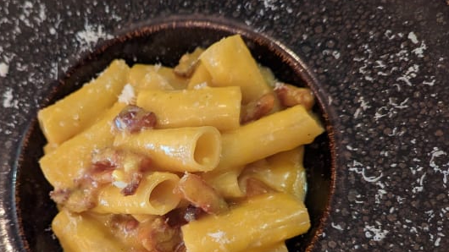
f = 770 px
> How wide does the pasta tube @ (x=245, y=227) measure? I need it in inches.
Approximately 0.6 inches.
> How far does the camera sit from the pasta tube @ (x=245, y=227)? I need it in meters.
The camera is 0.284 meters from the pasta tube @ (x=245, y=227).
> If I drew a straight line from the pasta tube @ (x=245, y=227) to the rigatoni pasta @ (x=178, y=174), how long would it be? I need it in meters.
About 0.033 meters, straight-line.
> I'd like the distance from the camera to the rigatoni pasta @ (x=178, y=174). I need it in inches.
About 11.6 inches.
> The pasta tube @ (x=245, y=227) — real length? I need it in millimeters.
Approximately 46 millimeters.
